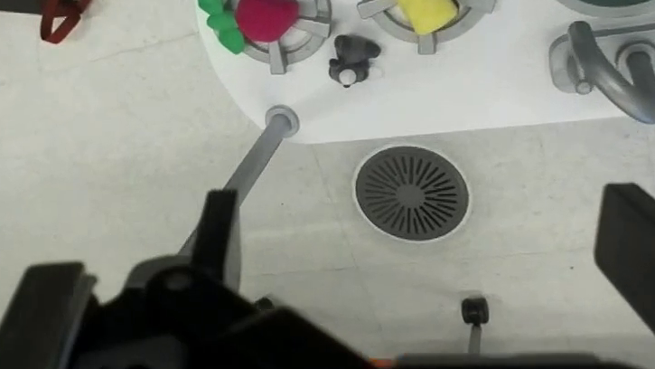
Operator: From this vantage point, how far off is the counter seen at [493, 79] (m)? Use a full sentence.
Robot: The distance from the camera to the counter seen at [493, 79] comes out to 0.72 meters.
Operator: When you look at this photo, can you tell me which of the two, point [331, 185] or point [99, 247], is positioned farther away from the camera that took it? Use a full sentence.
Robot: In terms of distance to the camera, between point [331, 185] and point [99, 247] the larger belongs to point [99, 247].
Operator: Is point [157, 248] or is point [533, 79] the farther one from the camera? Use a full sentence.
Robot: Comparing point [157, 248] with point [533, 79], the object at greater depth is point [157, 248].
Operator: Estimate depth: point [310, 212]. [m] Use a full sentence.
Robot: The image puts point [310, 212] at a depth of 1.50 meters.
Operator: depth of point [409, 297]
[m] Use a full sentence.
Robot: Point [409, 297] has a depth from the camera of 1.55 meters.
